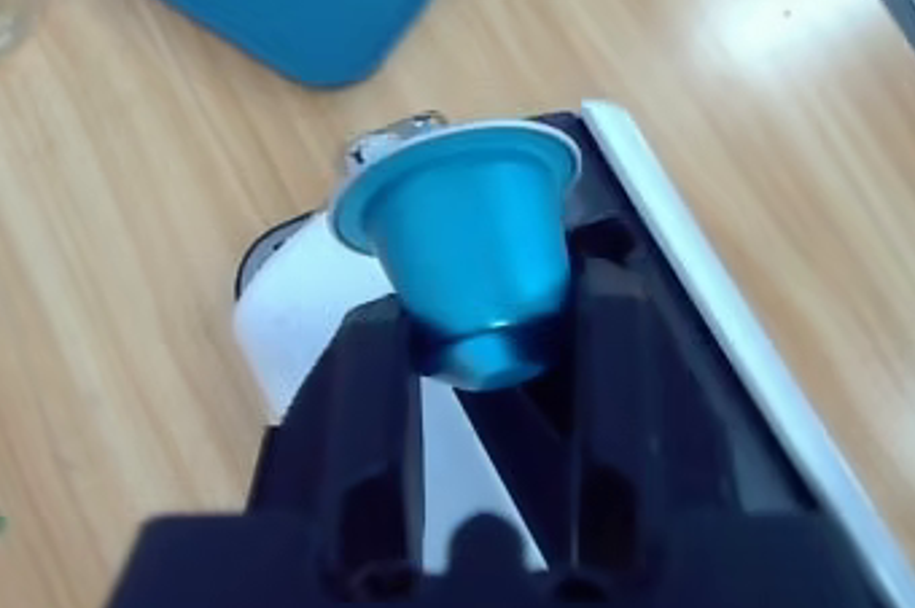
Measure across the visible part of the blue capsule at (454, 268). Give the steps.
True size ≈ 3.7 cm
Edges: (454, 127), (454, 386)
Apparent size = 386 - 127 = 259 px
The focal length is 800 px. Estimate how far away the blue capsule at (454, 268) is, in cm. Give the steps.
Distance from the camera = focal length * true size / apparent size = 800 * 3.7 / 259 = 11.4 cm
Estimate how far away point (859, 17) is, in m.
0.46
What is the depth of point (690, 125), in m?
0.42
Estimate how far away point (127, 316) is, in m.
0.34
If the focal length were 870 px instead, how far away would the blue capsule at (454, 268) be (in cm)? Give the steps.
Distance from the camera = focal length * true size / apparent size = 870 * 3.7 / 259 = 12.4 cm
